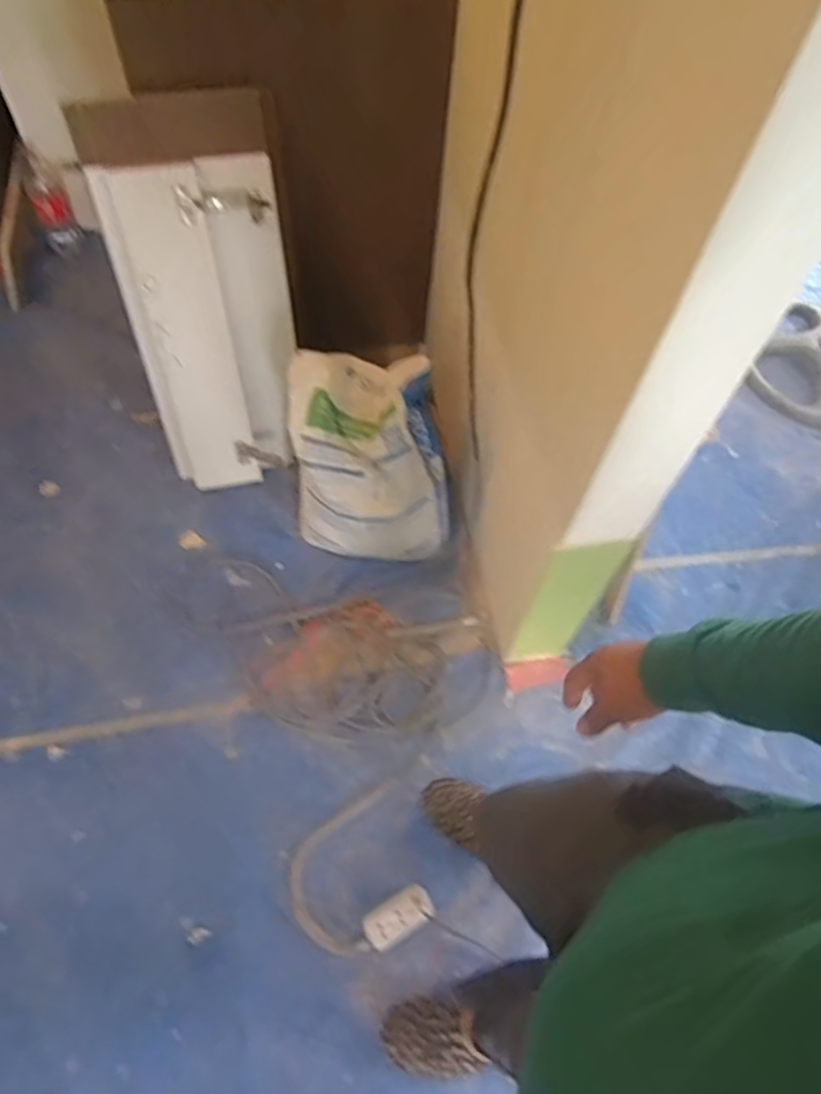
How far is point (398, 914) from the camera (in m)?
1.18
